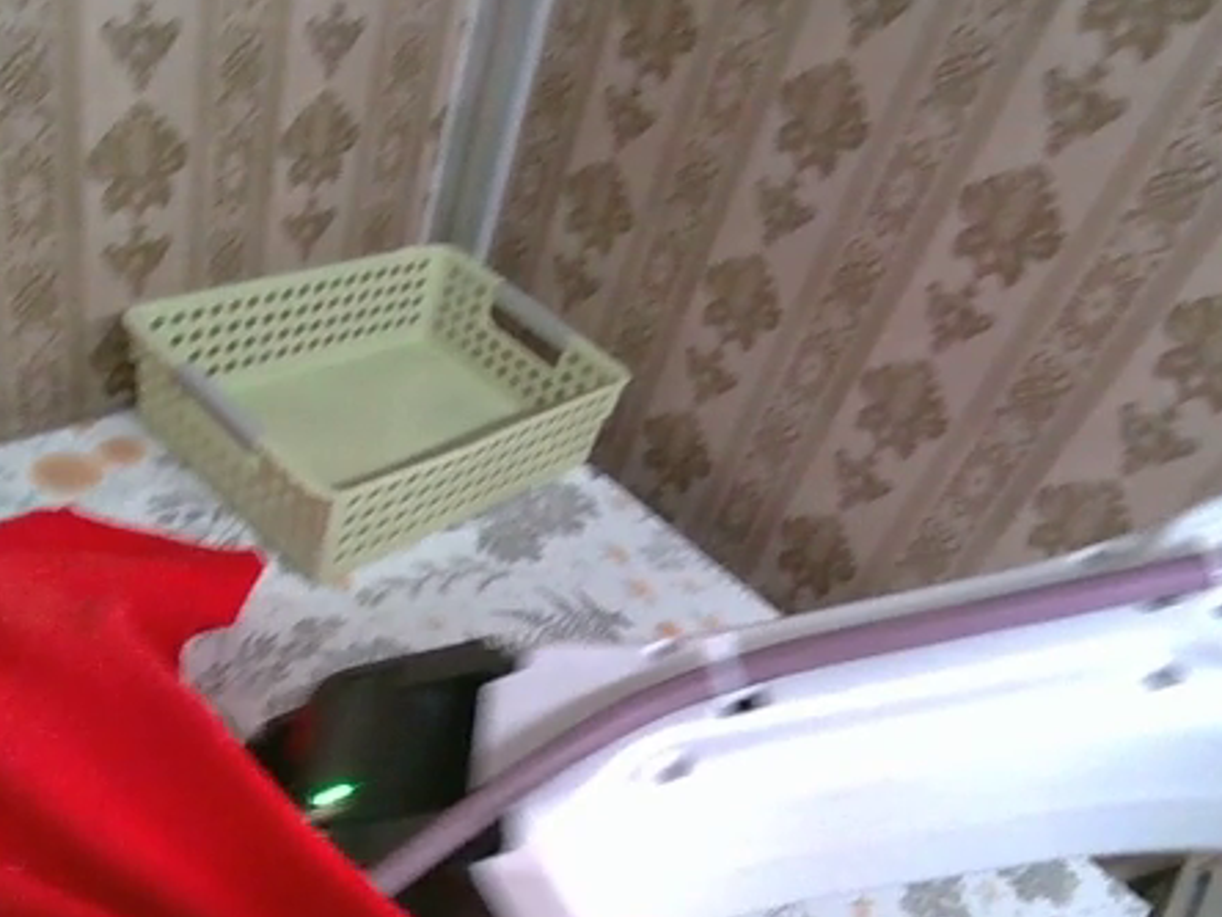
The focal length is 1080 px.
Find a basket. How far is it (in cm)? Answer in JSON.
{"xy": [364, 400], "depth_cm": 80.6}
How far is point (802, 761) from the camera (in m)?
0.215
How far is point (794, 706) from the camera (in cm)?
21.7
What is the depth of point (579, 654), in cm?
25.0
